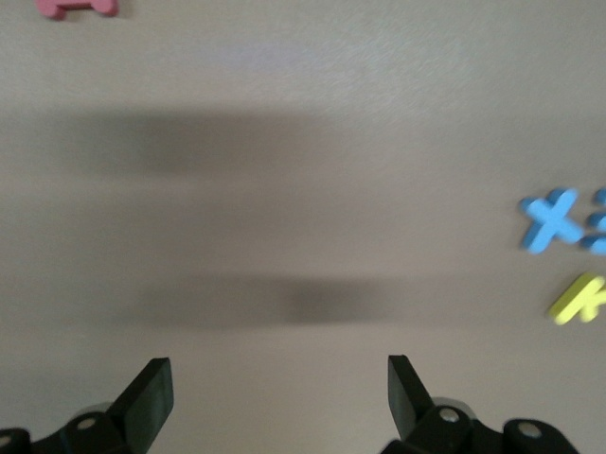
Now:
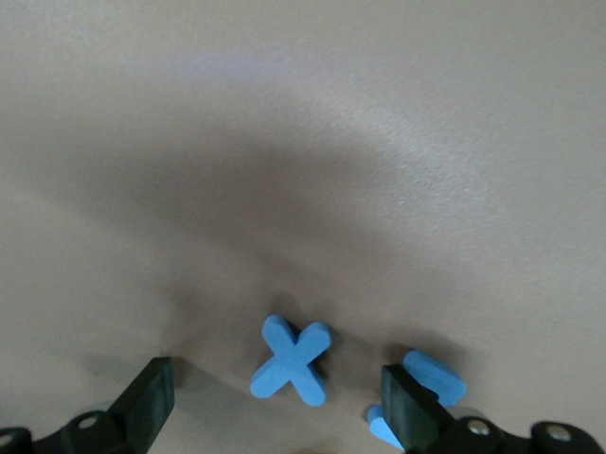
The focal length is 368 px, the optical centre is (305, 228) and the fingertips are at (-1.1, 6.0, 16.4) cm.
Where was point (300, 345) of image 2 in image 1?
[555, 207]
